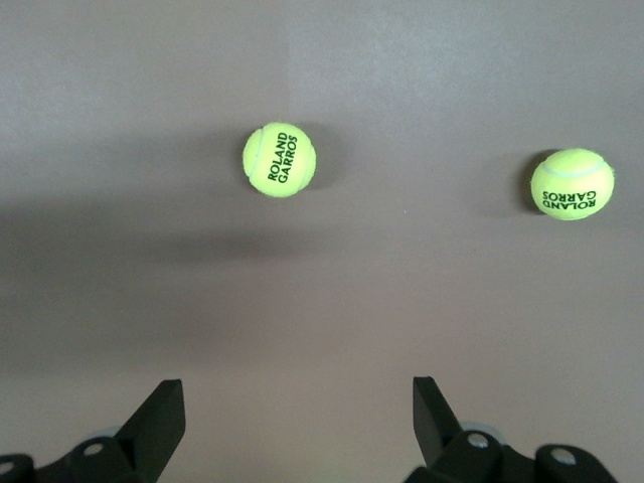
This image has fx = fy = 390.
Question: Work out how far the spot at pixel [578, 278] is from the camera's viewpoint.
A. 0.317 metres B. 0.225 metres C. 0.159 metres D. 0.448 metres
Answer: D

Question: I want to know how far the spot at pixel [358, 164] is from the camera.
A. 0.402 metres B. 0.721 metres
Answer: A

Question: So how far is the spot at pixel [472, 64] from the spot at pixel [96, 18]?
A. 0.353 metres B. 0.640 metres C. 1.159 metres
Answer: A

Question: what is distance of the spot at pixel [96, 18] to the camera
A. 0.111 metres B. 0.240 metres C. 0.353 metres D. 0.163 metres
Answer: C

